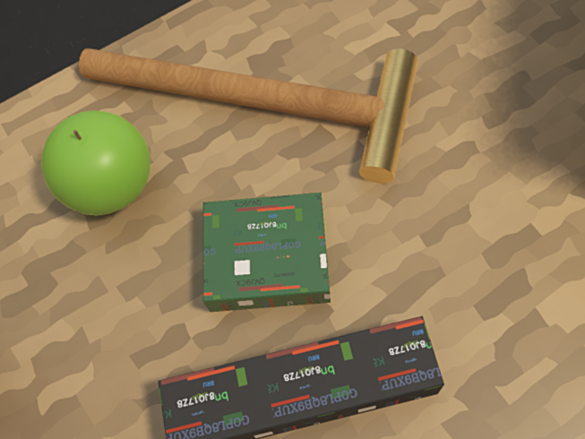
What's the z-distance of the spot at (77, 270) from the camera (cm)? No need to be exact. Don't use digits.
Fifty-two centimetres
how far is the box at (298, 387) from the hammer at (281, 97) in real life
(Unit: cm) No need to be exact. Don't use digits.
Twenty-three centimetres
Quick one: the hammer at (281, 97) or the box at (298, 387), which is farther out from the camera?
The hammer
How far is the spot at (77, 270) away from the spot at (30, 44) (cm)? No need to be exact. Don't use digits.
One hundred thirty-five centimetres
